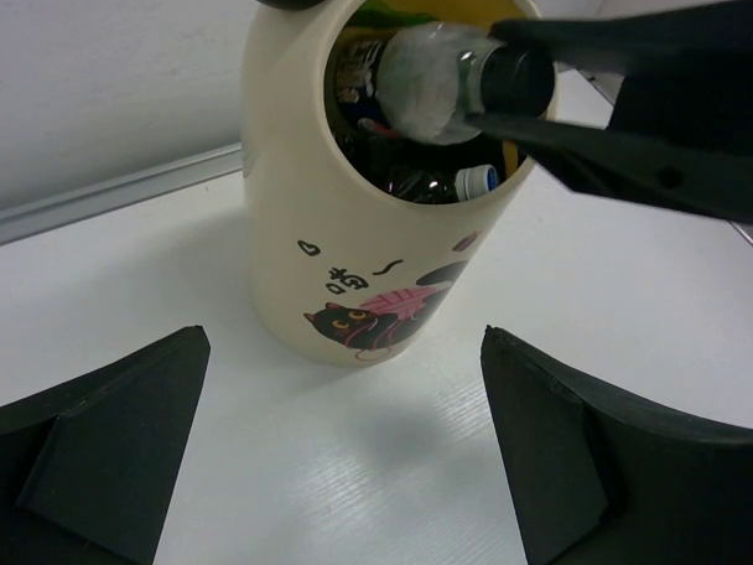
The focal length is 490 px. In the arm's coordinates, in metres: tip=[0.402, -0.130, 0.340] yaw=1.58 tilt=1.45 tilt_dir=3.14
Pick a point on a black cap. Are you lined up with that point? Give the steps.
Black cap: pixel (518, 77)
Where the gripper would land if it went straight down: (300, 503)
Gap right in the picture ≈ 0.070 m
Gap up in the picture ≈ 0.113 m
Picture right, in the arm's axes = (cos(yaw), sin(yaw)) = (cos(1.58), sin(1.58)) = (-0.009, 1.000)
Picture up, in the arm's axes = (-sin(yaw), cos(yaw)) = (-1.000, -0.009)
Move = gap right × picture right + gap up × picture up = 0.070 × (-0.009, 1.000) + 0.113 × (-1.000, -0.009) = (-0.114, 0.069) m
New position = tip + move = (0.402, -0.130) + (-0.114, 0.069) = (0.288, -0.061) m
Distance to move = √((-0.114)² + 0.069²) = 0.133 m
Lined up (within 0.02 m)? 0.133 ≥ 0.02, so no
